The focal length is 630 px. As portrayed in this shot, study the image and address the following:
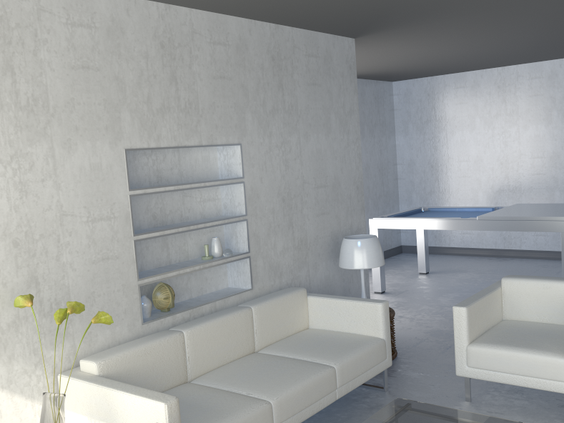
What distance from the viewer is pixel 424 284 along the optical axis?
23.3ft

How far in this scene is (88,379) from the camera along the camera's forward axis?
3.04 meters

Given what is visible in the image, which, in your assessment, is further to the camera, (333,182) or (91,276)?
(333,182)

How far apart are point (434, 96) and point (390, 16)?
4435mm

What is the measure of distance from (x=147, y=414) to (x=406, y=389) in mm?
1971

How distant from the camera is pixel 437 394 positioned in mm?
3988

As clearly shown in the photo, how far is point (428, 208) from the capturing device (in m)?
7.48

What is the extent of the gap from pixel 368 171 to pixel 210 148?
4586 mm

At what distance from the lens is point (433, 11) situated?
4.40 metres

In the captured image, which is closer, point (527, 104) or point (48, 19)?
point (48, 19)

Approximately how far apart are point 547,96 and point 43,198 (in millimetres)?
6570

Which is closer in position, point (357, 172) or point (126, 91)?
point (126, 91)

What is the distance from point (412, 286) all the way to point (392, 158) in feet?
8.57

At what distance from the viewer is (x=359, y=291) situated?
5.36 meters

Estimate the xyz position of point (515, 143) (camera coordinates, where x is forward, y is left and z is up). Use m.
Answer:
(8.08, -3.01, 0.87)

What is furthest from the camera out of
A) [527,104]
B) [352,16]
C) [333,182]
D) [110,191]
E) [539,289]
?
[527,104]

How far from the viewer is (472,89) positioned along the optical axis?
8.36 meters

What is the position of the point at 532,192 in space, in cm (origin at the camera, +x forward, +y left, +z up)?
(801, -322, 24)

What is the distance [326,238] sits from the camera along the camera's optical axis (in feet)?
16.3

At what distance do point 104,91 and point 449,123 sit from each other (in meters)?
6.16

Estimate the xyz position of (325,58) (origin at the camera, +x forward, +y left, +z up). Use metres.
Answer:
(4.97, -0.34, 1.20)

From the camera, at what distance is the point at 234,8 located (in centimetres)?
396

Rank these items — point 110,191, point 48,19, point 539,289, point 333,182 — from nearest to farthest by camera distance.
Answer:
1. point 48,19
2. point 110,191
3. point 539,289
4. point 333,182
